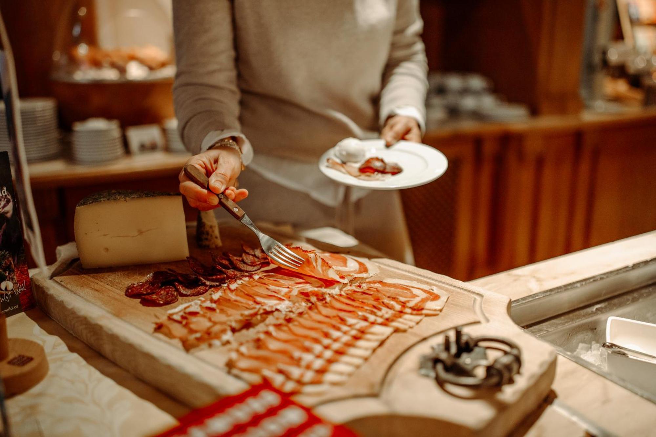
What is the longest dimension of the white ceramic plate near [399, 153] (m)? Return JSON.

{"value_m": 0.21}

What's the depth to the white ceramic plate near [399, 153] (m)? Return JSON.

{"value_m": 1.40}

